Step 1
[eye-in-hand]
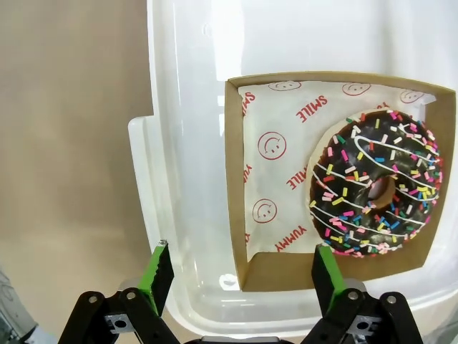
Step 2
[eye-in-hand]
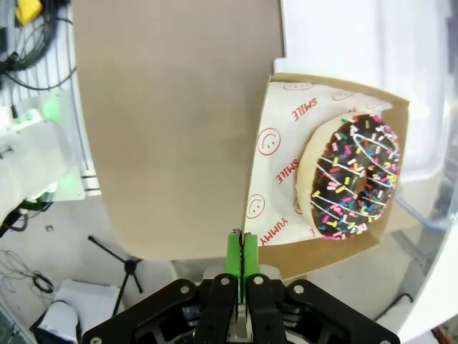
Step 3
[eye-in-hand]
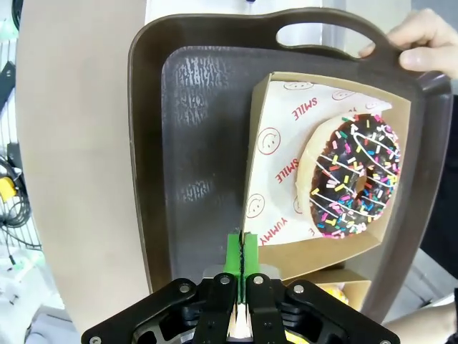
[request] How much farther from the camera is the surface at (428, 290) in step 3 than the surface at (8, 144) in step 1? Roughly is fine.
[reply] 111 cm
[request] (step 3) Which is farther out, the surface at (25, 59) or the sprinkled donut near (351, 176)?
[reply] the surface at (25, 59)
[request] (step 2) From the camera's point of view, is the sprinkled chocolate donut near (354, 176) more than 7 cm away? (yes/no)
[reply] yes
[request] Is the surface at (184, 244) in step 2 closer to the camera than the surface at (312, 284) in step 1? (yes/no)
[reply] no
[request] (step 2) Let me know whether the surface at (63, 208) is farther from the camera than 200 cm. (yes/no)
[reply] no
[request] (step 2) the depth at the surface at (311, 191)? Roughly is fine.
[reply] 16 cm
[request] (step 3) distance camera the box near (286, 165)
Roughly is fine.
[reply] 17 cm
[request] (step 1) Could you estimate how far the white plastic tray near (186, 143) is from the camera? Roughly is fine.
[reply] 16 cm
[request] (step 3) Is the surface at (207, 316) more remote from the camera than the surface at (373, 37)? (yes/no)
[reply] no
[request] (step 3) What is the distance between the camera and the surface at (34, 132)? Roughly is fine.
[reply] 37 cm
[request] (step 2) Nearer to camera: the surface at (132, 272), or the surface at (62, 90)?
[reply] the surface at (62, 90)
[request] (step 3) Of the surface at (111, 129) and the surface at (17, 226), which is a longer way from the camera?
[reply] the surface at (17, 226)
